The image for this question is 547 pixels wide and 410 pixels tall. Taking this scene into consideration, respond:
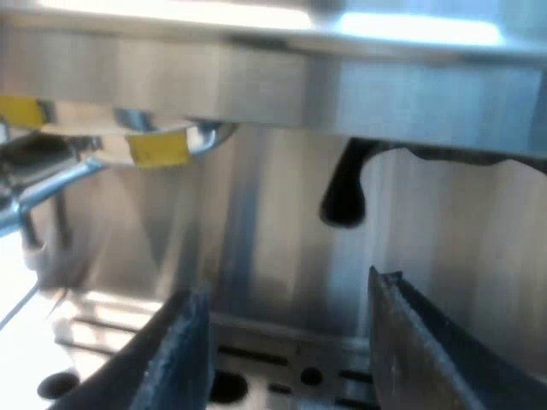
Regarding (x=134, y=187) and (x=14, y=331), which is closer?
(x=134, y=187)

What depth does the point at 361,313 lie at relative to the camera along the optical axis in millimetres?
259

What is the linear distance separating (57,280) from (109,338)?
0.052 m

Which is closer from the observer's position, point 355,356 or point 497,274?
point 497,274

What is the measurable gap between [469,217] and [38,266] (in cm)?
21.3

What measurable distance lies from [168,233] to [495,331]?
16.2cm

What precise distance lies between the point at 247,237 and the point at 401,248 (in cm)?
7.1

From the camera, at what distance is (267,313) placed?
270 mm

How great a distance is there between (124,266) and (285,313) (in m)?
0.088

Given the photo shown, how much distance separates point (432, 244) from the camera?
0.766ft

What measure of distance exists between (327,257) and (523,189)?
0.289ft

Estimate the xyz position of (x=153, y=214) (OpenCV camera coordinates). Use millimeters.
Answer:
(-61, 0, 250)

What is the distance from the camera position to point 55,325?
0.270m

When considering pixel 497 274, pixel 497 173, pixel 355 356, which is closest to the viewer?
pixel 497 173

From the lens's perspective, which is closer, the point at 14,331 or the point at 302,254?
the point at 302,254

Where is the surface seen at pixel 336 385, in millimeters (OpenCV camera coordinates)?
(26, 79, 242)

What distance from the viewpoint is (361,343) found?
0.263 m

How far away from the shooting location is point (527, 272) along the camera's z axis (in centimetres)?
23.1

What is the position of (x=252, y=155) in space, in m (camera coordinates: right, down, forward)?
(-0.012, -0.025, 0.225)

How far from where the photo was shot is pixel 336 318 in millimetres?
263

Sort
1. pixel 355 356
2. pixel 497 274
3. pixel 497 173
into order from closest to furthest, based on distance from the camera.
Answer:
pixel 497 173 < pixel 497 274 < pixel 355 356

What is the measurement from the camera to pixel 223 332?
0.875 feet

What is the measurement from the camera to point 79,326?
0.882ft
